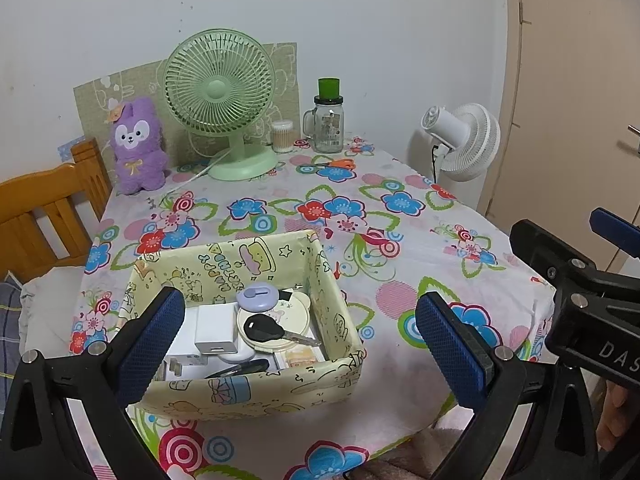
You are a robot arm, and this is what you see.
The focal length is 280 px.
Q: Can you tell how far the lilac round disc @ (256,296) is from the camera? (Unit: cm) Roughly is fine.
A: Around 27 cm
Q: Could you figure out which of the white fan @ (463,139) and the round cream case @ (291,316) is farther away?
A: The white fan
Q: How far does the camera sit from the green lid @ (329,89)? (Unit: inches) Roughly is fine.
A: Around 24 in
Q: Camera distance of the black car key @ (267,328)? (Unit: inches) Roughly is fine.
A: Around 10 in
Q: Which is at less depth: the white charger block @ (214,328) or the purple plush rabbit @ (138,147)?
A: The white charger block
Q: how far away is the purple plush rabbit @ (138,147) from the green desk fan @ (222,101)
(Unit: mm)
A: Around 239 mm
